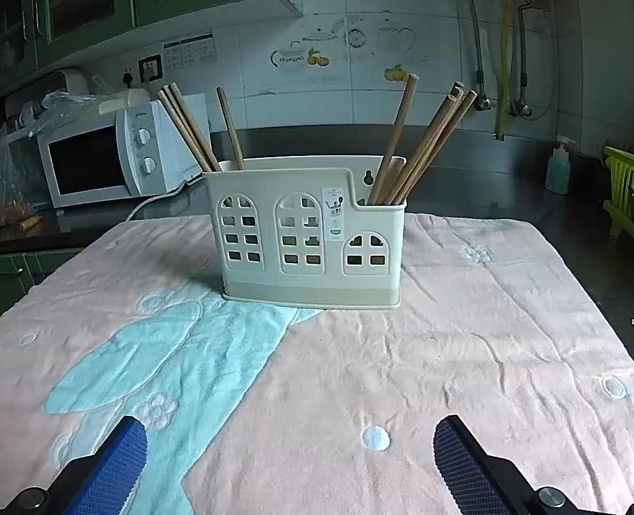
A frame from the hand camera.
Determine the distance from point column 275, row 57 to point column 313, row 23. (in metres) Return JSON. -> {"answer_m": 0.159}
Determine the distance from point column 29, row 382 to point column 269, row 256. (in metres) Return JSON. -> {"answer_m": 0.283}
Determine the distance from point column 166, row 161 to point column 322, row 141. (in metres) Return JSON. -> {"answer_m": 0.477}
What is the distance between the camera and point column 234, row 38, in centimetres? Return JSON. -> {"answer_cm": 103.2}
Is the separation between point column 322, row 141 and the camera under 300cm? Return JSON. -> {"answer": true}
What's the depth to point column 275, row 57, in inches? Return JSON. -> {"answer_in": 41.5}
